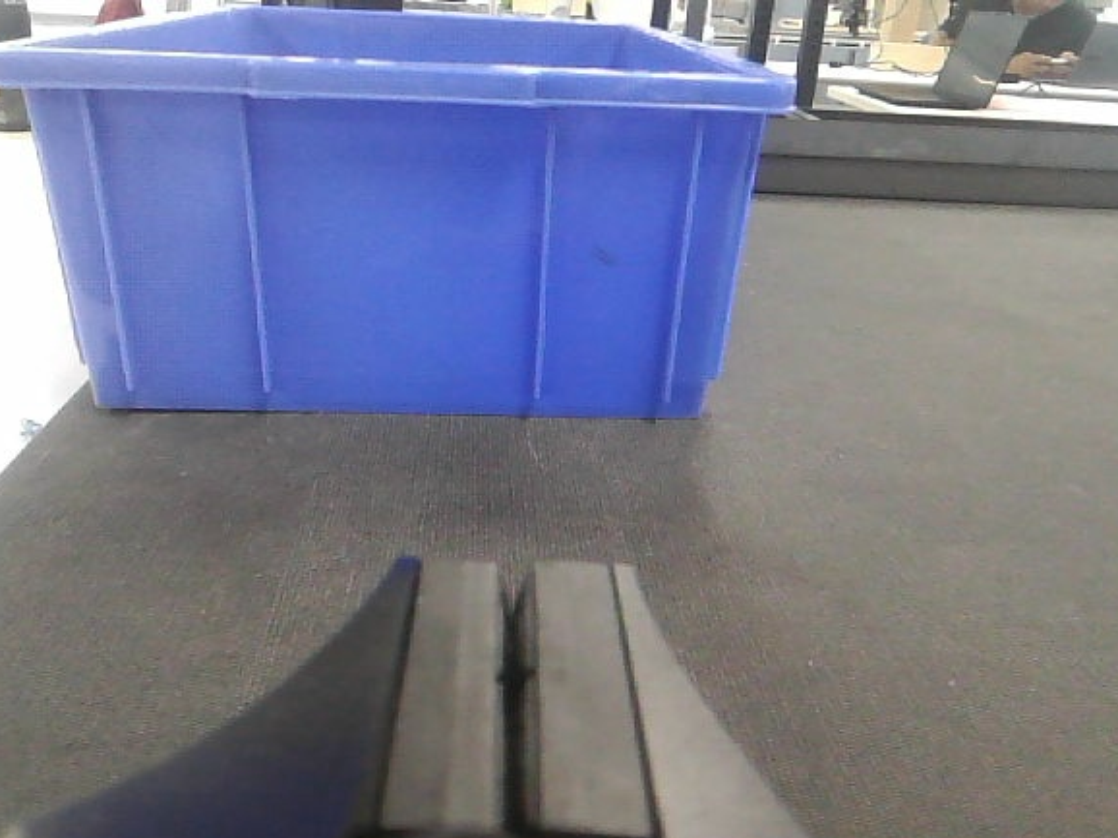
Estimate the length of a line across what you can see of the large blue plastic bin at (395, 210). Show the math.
Real size ≈ 31.6 cm
Opposite edges: (50, 205), (744, 217)
Size in pixels = √((744 - 50)² + (217 - 205)²) = 694 px
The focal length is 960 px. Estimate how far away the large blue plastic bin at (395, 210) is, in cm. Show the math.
Distance from the camera = focal length × real size / size in pixels = 960 × 31.6 / 694 = 43.7 cm
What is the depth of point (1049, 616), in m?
0.355
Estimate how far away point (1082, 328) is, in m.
0.674
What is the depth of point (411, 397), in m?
0.485
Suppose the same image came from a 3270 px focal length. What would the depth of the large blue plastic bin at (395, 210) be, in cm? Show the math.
Distance from the camera = focal length × real size / size in pixels = 3270 × 31.6 / 694 = 148.9 cm
